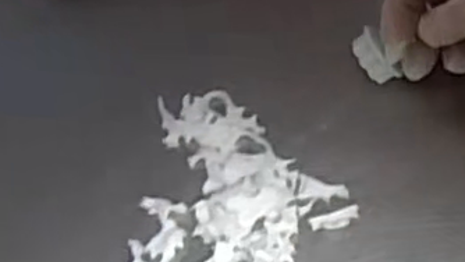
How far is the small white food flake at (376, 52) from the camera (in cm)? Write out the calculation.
Edge pixels: (364, 27), (400, 80)
True size ≈ 3.3 cm
Size in pixels = √((400 − 364)² + (80 − 27)²) = 64 px
Focal length ≈ 870 px
Distance from the camera = focal length × true size ÷ size in pixels = 870 × 3.3 ÷ 64 = 44.9 cm
